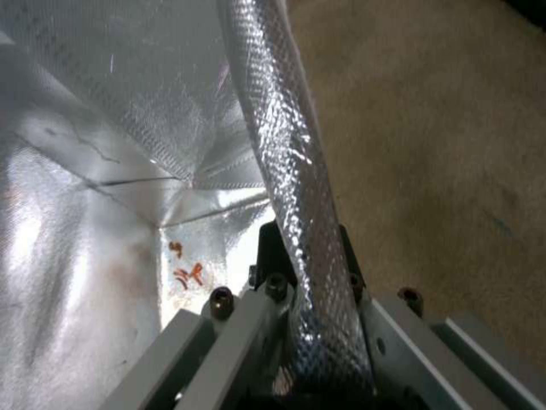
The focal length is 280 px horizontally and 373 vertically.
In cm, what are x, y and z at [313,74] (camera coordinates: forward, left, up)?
(78.4, -11.6, 28.1)

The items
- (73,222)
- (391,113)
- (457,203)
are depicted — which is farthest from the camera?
(391,113)

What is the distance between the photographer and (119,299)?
0.260 meters

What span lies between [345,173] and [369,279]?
18.9cm

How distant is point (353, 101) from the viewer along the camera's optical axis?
704mm

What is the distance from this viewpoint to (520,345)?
0.406 meters

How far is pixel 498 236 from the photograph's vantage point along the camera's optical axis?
0.484 metres

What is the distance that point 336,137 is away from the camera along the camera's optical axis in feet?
2.159

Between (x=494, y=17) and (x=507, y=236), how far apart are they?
1.649 ft

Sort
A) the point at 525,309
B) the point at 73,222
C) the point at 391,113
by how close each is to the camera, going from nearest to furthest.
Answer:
the point at 73,222 < the point at 525,309 < the point at 391,113

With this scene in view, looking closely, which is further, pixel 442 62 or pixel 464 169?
pixel 442 62

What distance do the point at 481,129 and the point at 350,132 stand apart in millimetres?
273

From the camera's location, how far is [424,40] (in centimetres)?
74.1

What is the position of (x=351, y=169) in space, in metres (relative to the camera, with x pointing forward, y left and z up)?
(0.609, -0.173, 0.061)

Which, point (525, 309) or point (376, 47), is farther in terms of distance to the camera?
point (376, 47)

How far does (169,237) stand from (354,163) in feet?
1.443

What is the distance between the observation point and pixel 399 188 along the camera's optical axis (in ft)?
1.853

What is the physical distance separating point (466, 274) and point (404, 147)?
238mm

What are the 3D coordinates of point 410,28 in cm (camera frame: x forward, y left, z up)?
(77.4, -38.9, 37.7)

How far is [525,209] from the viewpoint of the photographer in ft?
1.622

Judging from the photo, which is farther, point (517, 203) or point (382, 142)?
point (382, 142)

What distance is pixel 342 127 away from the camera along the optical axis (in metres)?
0.667

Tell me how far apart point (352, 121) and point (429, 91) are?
0.192 metres
